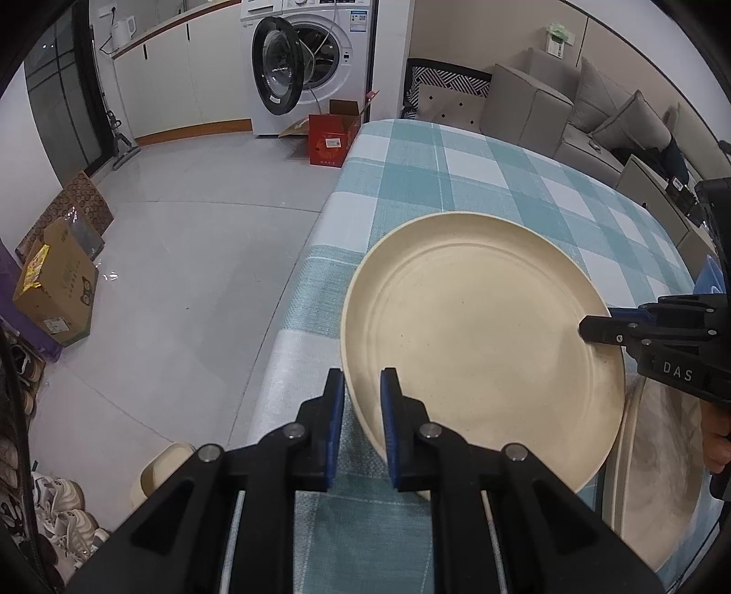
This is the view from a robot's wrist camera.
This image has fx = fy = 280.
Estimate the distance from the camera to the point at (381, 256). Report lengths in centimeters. 16.4cm.
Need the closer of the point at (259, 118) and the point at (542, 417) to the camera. The point at (542, 417).
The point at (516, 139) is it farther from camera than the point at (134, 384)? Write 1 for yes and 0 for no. 1
